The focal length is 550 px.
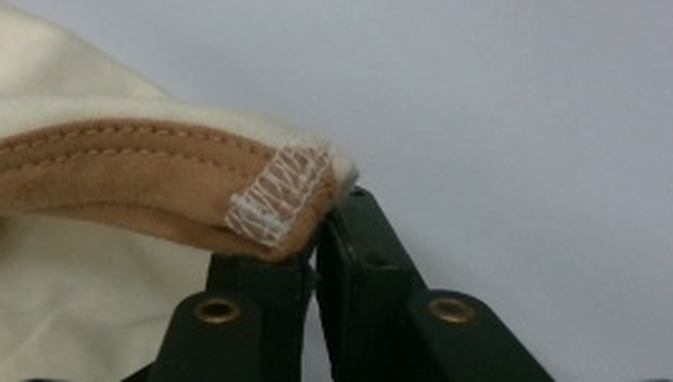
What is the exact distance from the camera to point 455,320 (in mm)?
71

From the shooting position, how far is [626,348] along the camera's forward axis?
137 mm

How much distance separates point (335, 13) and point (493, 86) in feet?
0.17

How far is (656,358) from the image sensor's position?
0.449ft

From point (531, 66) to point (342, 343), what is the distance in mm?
119

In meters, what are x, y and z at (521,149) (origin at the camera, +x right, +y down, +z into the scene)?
(0.049, -0.011, 0.155)

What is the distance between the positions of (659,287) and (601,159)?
35 millimetres

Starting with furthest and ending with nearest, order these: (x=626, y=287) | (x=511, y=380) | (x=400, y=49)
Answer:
1. (x=400, y=49)
2. (x=626, y=287)
3. (x=511, y=380)

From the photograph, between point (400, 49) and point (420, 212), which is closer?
point (420, 212)

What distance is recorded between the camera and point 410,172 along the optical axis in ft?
0.48

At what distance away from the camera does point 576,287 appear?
141 millimetres

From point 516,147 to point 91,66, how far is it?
0.390ft

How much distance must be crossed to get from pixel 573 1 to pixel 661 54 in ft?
0.10

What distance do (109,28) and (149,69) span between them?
0.063ft

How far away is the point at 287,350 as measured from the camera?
0.258ft

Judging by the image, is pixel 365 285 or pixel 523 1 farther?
pixel 523 1

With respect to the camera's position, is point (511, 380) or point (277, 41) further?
point (277, 41)

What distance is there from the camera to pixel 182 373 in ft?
0.19

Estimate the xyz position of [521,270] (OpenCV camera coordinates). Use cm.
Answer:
(4.4, 1.9, 14.0)

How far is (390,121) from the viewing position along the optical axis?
15.3cm

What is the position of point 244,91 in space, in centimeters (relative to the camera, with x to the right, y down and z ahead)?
(-2.6, -2.8, 15.0)

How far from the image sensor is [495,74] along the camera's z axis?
6.48 inches

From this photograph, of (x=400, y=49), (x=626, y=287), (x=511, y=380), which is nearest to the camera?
(x=511, y=380)
